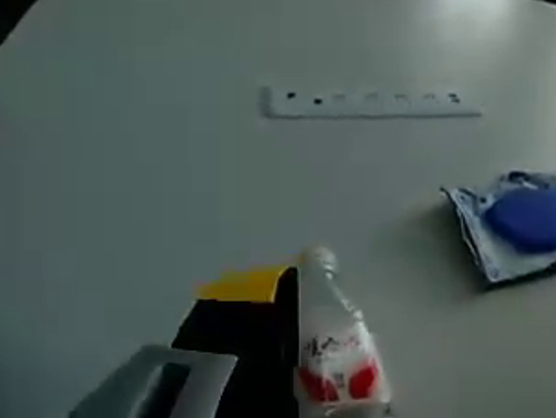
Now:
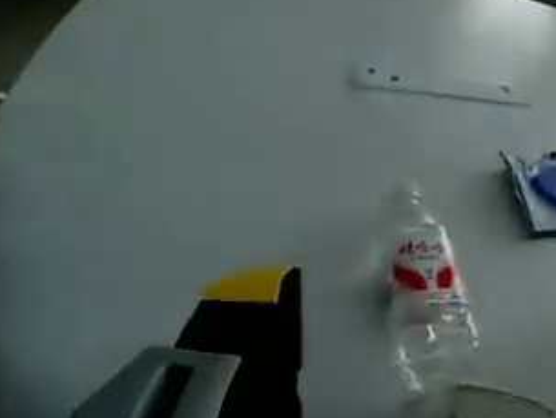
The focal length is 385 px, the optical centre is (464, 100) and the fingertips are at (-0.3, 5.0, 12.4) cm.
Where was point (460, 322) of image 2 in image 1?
out of view
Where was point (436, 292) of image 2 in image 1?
[350, 403]
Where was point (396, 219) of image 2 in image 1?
[309, 295]
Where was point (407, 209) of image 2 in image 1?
[319, 285]
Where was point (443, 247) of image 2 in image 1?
[360, 339]
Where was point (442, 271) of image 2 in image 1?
[356, 374]
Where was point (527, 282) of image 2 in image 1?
[483, 339]
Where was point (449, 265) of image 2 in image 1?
[369, 361]
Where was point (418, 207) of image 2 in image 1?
[332, 283]
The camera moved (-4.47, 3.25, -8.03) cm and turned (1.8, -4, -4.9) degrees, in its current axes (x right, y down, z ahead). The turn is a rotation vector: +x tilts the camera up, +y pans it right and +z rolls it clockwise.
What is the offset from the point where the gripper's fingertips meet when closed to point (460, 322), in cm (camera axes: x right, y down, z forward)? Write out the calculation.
Match in image 1: out of view, so can't triangulate
Estimated depth ≈ 22.3 cm
Right of the camera ≈ -0.3 cm
Down from the camera ≈ 14.5 cm
From the fingertips = (right, down, depth) - fingertips = (-0.3, 14.5, 22.3) - (-0.3, 5.0, 12.4) = (0.0, 9.5, 9.9) cm
Would the fingertips close on that exact spot? no
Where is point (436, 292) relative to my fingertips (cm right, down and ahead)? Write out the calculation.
Match in image 1: (350, 403)
Lens distortion: too large to triangulate
Estimated depth ≈ 23.1 cm
Right of the camera ≈ -1.9 cm
Down from the camera ≈ 12.7 cm
From the fingertips = (right, down, depth) - fingertips = (-1.9, 12.7, 23.1) - (-0.3, 5.0, 12.4) = (-1.6, 7.7, 10.7) cm
Would the fingertips close on that exact spot? no
